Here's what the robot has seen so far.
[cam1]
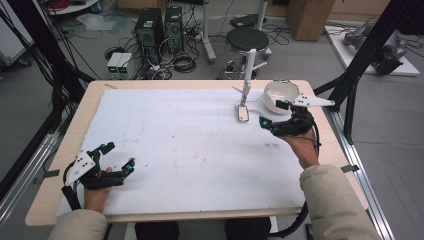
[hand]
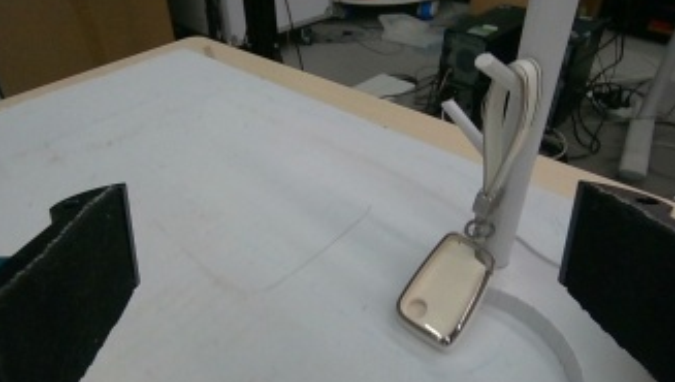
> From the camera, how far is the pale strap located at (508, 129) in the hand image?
about 0.240 metres
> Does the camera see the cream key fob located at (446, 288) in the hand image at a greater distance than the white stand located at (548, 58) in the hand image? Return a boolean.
true
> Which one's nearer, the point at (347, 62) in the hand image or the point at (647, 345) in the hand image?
the point at (647, 345) in the hand image
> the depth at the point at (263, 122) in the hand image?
about 0.484 metres
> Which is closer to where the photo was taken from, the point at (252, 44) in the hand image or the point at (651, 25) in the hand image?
the point at (252, 44) in the hand image
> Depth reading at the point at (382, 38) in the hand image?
about 2.555 metres
